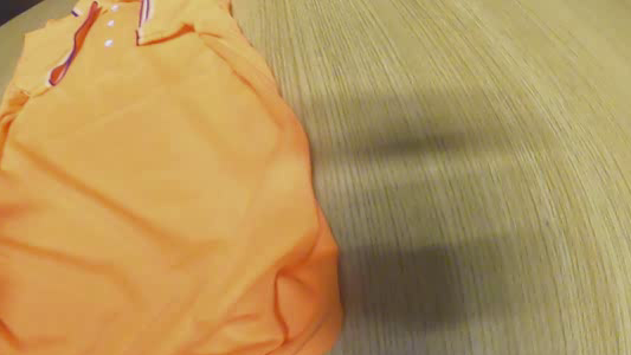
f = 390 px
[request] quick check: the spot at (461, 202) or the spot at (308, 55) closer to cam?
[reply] the spot at (461, 202)
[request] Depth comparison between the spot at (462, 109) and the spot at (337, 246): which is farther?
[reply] the spot at (462, 109)
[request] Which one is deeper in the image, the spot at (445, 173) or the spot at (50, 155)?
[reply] the spot at (50, 155)
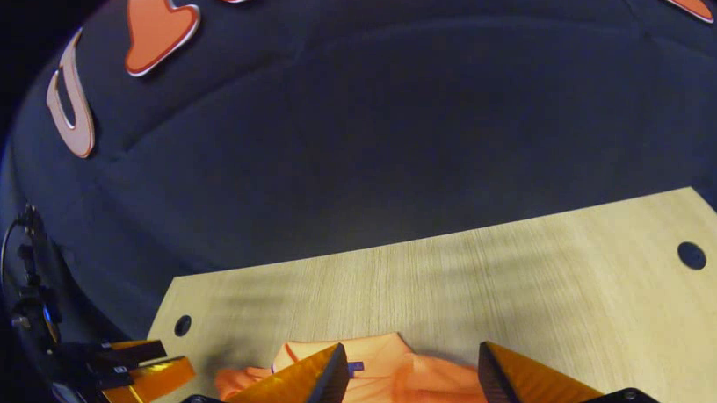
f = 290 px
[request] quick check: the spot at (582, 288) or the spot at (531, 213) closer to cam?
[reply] the spot at (582, 288)
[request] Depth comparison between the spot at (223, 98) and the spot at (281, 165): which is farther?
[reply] the spot at (281, 165)
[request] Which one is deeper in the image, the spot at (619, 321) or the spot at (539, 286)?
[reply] the spot at (539, 286)
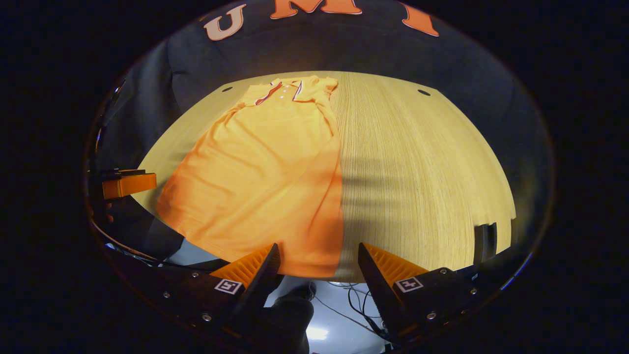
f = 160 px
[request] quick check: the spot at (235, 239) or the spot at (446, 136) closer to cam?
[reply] the spot at (235, 239)
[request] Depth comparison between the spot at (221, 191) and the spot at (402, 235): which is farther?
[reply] the spot at (221, 191)
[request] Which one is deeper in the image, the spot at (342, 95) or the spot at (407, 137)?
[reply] the spot at (342, 95)
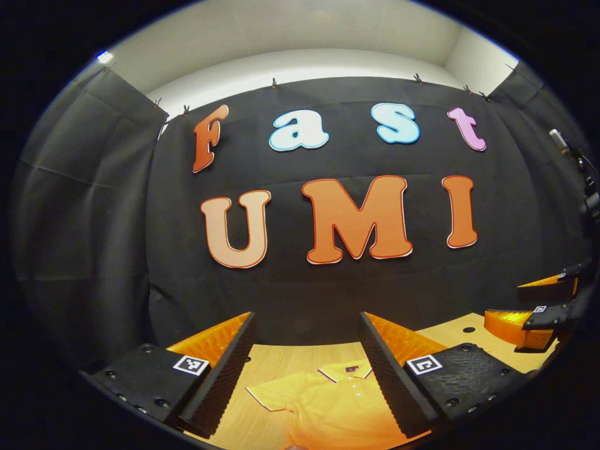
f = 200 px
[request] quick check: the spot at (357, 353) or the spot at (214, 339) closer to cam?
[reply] the spot at (214, 339)
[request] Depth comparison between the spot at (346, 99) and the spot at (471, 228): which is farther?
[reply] the spot at (346, 99)
